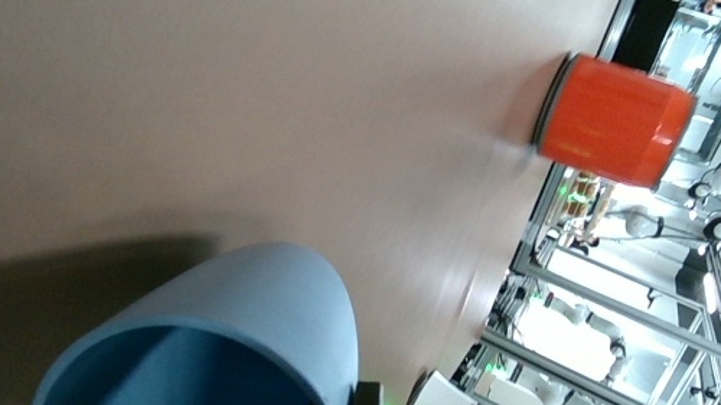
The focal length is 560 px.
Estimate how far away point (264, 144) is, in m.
0.224
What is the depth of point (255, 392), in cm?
20.7
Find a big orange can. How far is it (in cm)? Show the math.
Location: (613, 123)
Edge pixels: (594, 172), (632, 70)
Apparent size = √((632 - 594)² + (172 - 70)²) = 109 px
Physical size ≈ 16.6 cm
Distance from the camera = focal length · physical size / apparent size = 560 · 16.6 / 109 = 85.3 cm
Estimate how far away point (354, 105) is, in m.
0.285
